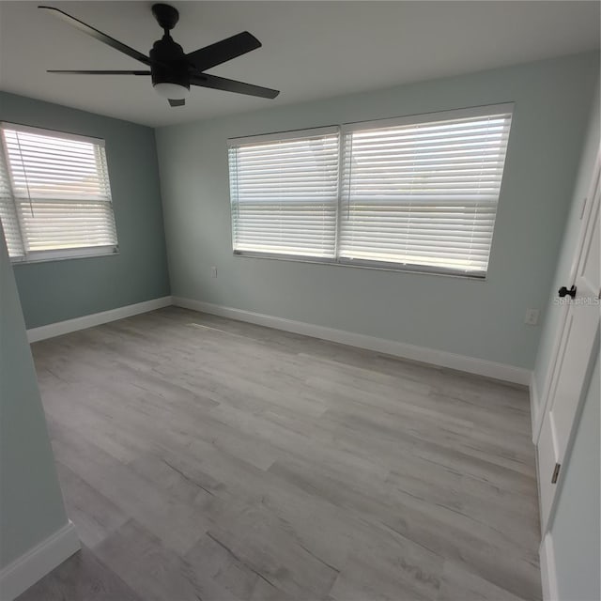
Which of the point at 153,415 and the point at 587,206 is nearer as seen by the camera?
the point at 587,206

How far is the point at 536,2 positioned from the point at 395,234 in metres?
1.66

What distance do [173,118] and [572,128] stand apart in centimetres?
379

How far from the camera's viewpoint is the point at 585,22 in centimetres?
173

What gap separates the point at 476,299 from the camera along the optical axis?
2729mm

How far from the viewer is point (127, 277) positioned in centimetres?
422

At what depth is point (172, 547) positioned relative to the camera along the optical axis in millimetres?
1339

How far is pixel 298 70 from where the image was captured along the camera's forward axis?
2.42 m

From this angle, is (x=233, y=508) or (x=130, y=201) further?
(x=130, y=201)

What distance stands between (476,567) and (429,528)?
0.21 m

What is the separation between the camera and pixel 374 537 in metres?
1.39

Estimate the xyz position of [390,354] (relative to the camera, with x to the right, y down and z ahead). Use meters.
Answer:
(0.89, 0.53, 3.19)

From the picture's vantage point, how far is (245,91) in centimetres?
203

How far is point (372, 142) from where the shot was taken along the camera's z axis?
2893 mm

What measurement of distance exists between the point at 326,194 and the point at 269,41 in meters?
1.42

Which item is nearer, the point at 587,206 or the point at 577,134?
the point at 587,206

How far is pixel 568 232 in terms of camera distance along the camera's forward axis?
2.12 meters

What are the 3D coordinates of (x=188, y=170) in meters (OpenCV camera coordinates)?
(-1.43, -1.65, 4.10)

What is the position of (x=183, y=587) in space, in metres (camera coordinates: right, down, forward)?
(-0.43, 1.06, 1.20)

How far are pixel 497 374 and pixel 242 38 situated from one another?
2.97 m

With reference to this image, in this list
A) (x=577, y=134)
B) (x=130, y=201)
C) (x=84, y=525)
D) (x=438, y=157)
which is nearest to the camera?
(x=84, y=525)

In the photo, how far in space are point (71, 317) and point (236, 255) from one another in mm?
2002

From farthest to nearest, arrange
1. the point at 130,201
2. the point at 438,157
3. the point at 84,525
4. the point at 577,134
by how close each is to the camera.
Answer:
the point at 130,201 > the point at 438,157 > the point at 577,134 > the point at 84,525
